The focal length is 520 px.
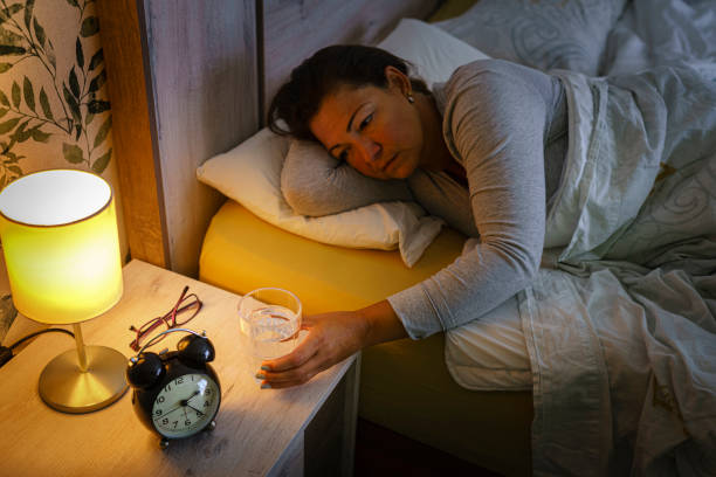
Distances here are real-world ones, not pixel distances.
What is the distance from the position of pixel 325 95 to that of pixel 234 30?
0.80 feet

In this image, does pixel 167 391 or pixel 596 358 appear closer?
pixel 167 391

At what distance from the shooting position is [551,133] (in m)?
1.19

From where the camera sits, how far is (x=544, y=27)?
5.98 ft

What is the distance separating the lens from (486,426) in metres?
1.08

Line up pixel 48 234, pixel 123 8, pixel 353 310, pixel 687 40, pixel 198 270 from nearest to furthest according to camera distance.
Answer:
pixel 48 234 < pixel 123 8 < pixel 353 310 < pixel 198 270 < pixel 687 40

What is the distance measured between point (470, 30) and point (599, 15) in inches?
20.0

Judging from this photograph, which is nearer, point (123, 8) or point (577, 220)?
point (123, 8)

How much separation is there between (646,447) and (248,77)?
111 centimetres

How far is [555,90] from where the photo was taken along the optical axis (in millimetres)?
1182

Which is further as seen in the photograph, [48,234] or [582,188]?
[582,188]

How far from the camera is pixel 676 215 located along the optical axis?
1136 mm

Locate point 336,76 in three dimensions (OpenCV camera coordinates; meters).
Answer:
(-0.05, -0.35, 1.12)

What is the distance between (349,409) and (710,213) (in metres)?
0.87

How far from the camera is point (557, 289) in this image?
3.54ft

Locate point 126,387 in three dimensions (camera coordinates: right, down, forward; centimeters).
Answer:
(-38, 24, 85)

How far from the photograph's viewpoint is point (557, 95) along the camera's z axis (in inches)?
46.5

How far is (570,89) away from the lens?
3.90 ft

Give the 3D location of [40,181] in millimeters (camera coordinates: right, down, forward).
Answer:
(-453, -81, 744)

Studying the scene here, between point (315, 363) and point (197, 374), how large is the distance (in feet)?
0.67

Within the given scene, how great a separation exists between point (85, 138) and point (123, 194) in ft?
0.51

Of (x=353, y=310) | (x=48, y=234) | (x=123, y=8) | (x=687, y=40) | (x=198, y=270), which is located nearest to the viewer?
(x=48, y=234)

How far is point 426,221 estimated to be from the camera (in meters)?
1.27
